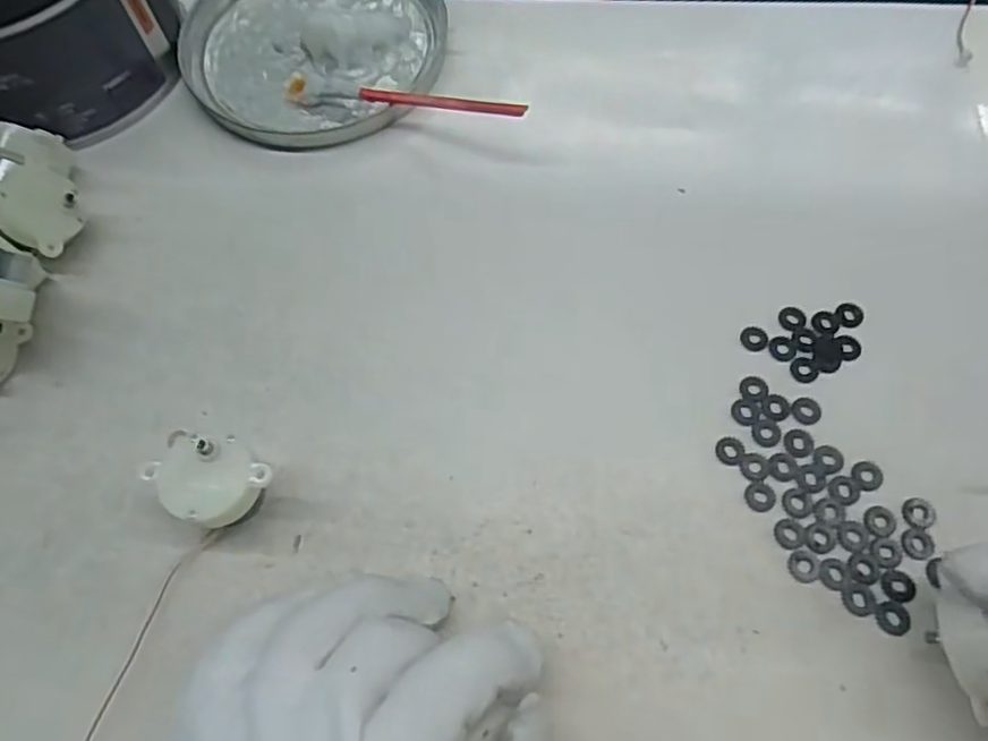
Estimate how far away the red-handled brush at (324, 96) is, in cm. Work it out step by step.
Edges: (286, 85), (522, 117)
Physical span parallel to the image plane ≈ 10.7 cm
Span in pixels = sqrt((522 - 286)^2 + (117 - 85)^2) = 238 px
Focal length ≈ 700 px
Depth = focal length * physical span / span in pixels = 700 * 10.7 / 238 = 31.5 cm
